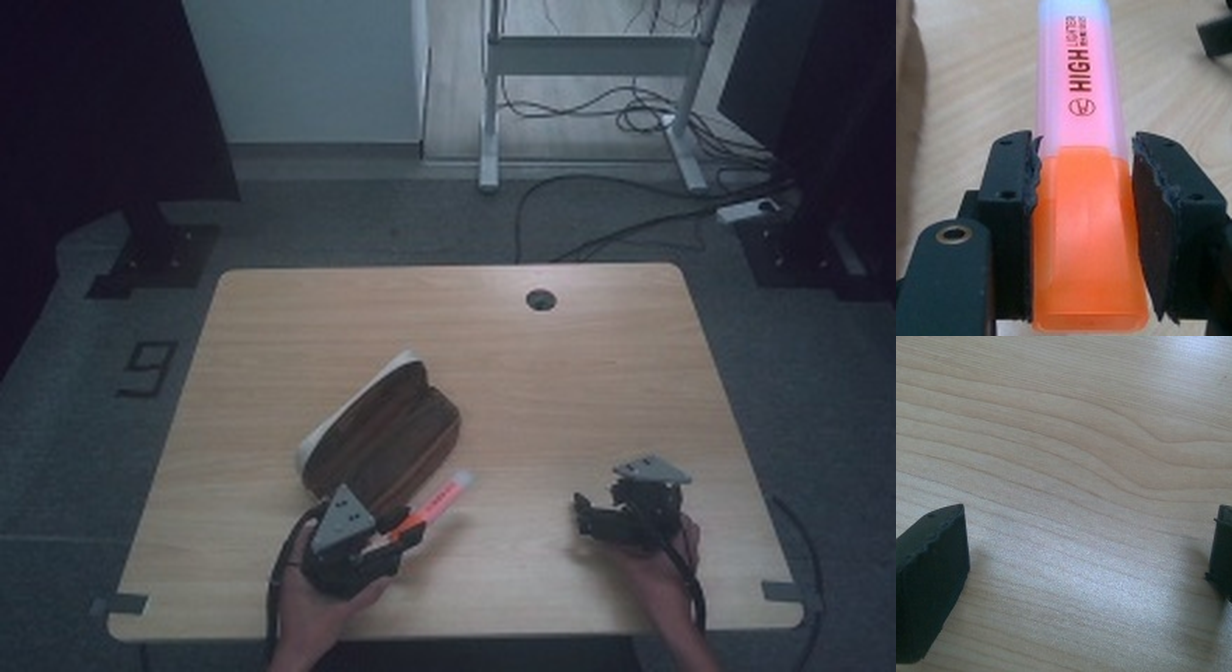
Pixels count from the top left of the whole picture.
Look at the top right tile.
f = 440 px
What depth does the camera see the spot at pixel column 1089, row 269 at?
9.3 cm
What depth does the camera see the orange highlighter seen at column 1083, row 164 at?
11.4 cm
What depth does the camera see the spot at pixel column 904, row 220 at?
17.2 cm
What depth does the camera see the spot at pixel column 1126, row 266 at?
9.4 cm
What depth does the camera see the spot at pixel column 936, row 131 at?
20.8 cm
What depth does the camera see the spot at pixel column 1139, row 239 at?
10.1 cm
